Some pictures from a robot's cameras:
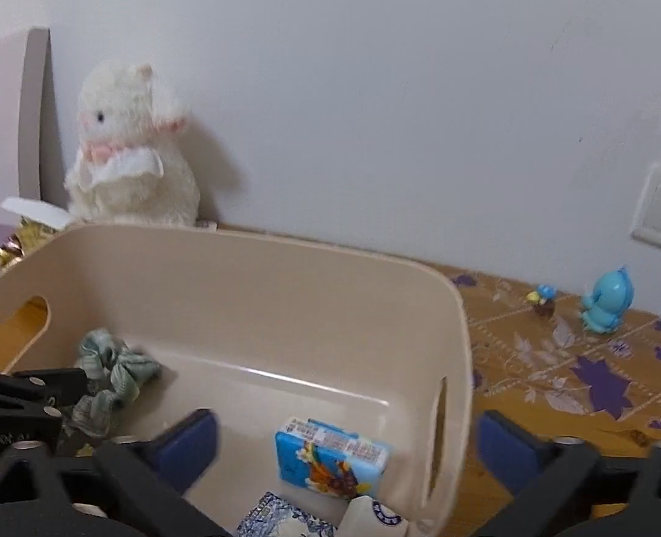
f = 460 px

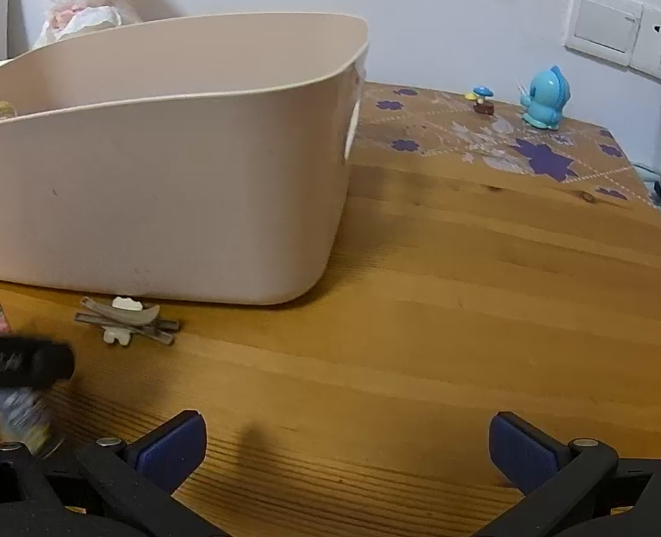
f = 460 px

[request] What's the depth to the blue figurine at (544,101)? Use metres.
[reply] 0.434
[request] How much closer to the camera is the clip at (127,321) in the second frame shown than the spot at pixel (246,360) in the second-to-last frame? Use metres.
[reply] 0.136
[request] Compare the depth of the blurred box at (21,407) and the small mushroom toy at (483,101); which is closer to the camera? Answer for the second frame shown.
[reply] blurred box
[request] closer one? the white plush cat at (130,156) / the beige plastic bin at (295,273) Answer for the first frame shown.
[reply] beige plastic bin
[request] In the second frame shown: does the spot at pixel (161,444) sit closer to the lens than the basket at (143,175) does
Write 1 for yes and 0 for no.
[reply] 1
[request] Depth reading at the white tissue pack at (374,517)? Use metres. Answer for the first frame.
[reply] 0.219
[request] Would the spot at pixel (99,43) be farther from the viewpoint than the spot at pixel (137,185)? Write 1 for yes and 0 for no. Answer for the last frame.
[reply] 1
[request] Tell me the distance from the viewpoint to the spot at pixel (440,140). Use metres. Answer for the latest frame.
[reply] 0.406
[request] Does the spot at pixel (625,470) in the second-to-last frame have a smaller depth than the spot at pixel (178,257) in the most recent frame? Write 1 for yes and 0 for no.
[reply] 1
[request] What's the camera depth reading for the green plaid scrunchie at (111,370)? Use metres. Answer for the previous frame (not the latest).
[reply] 0.313
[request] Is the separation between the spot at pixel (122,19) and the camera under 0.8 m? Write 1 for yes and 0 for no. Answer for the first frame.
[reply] 1
